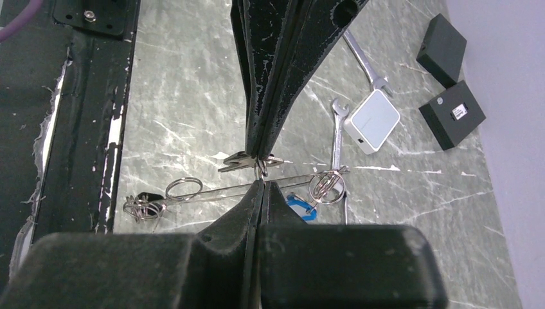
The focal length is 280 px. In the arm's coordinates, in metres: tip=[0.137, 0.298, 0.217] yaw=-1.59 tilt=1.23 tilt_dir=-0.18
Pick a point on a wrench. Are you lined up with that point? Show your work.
Wrench: pixel (379, 82)
Spot straight below the gripper: (201, 220)
Offset right in the picture ≈ 0.304 m
Offset up in the picture ≈ 0.264 m
Picture right, in the arm's axes = (cos(yaw), sin(yaw)) = (cos(-1.59), sin(-1.59)) = (-0.019, -1.000)
Picture up, in the arm's axes = (-sin(yaw), cos(yaw)) = (1.000, -0.019)
Move = offset right × picture right + offset up × picture up = 0.304 × (-0.019, -1.000) + 0.264 × (1.000, -0.019) = (0.258, -0.309) m
New position = tip + move = (0.137, 0.298) + (0.258, -0.309) = (0.395, -0.011) m
Distance to move = √(0.258² + (-0.309)²) = 0.403 m
Lined up (within 0.02 m)? 0.403 ≥ 0.02, so no
